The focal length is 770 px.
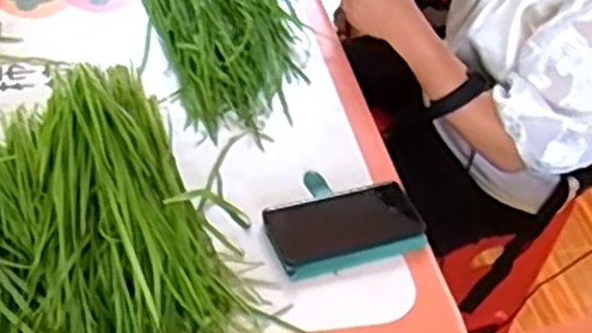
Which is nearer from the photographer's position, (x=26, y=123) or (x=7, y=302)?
(x=7, y=302)

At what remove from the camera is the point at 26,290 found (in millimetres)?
701

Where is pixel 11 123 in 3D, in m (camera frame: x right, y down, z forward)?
(-0.312, -0.049, 0.818)

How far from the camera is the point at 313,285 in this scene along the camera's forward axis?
798mm

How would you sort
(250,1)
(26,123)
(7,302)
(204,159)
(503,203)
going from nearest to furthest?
(7,302) < (26,123) < (204,159) < (250,1) < (503,203)

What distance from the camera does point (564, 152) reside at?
1002 mm

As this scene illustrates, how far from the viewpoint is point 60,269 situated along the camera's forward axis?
694 millimetres

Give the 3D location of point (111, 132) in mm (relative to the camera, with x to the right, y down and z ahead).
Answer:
(-184, -34, 756)

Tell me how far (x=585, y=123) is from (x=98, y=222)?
0.596 meters

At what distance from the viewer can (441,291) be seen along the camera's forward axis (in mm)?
826

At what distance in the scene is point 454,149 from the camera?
1.195 m

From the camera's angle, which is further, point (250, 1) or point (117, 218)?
point (250, 1)

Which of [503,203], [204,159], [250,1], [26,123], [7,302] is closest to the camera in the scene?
[7,302]

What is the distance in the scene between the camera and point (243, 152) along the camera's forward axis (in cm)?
92.1

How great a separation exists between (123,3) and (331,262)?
51.0cm

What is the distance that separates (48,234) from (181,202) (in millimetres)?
137

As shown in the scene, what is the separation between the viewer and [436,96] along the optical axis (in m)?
1.050

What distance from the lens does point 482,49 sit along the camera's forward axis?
107.6 centimetres

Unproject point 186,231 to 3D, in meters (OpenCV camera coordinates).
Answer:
(-0.110, 0.065, 0.761)

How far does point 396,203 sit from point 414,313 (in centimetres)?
14.3

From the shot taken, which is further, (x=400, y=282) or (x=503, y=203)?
(x=503, y=203)

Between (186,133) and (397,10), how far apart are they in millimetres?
345

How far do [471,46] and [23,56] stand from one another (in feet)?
1.966
